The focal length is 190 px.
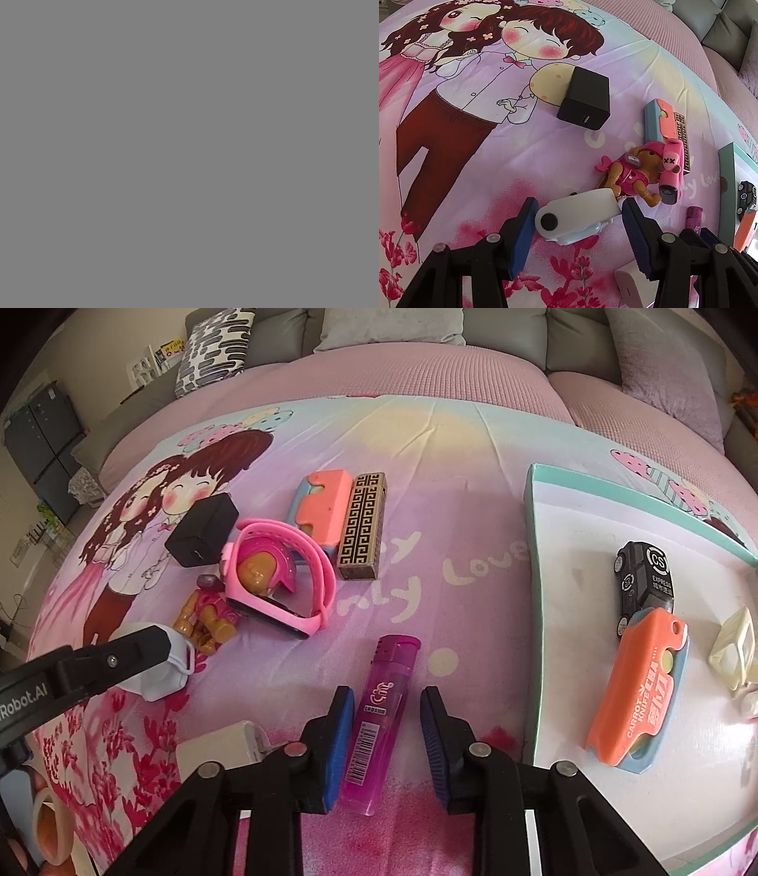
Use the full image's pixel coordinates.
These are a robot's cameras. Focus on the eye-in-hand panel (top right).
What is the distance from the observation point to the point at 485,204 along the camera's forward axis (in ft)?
0.402

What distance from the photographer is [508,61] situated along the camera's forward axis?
0.180 metres

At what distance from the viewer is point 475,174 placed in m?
0.128

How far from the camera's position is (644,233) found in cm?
7.8

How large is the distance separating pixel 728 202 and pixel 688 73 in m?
0.259

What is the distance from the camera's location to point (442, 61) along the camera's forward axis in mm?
154

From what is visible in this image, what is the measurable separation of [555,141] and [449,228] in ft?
0.360

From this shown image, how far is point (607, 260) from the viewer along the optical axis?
132mm

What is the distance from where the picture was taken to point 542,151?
15.3 centimetres

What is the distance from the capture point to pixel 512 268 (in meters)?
0.064

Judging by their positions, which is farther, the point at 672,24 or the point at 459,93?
the point at 672,24

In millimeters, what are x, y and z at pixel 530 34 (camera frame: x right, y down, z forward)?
(-50, -148, 200)

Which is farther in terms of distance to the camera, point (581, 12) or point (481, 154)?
point (581, 12)

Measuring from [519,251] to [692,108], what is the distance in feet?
0.995

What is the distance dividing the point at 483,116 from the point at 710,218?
0.908 feet

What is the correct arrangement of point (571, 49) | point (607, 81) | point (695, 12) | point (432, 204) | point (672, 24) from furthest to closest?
point (695, 12), point (672, 24), point (571, 49), point (607, 81), point (432, 204)

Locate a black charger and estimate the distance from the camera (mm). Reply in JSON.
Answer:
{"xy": [584, 99], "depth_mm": 153}

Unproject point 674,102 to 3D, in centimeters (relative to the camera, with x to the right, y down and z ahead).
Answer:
(15.2, -7.4, 23.7)
